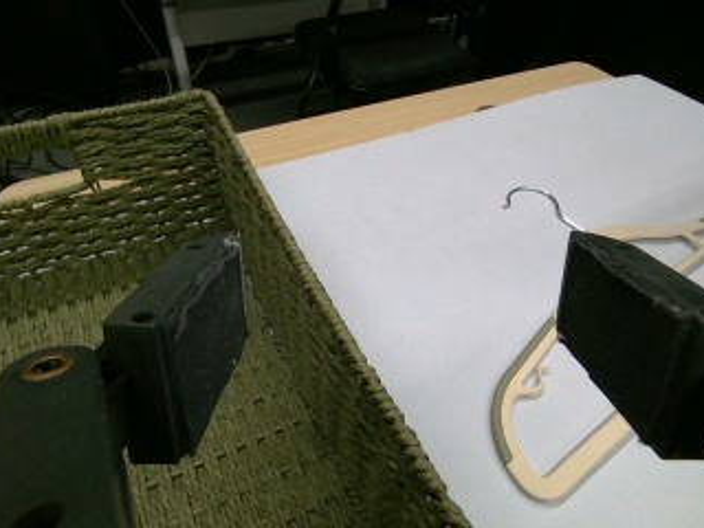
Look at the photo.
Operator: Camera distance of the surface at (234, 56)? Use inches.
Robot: 87.0 in.
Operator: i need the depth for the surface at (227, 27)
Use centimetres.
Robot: 164.4 cm.
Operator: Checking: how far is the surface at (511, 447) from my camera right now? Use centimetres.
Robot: 27.8 cm.
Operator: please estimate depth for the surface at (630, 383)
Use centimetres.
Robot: 8.3 cm.
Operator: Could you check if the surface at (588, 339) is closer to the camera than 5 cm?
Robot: No.
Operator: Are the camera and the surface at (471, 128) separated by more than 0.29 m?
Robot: Yes.
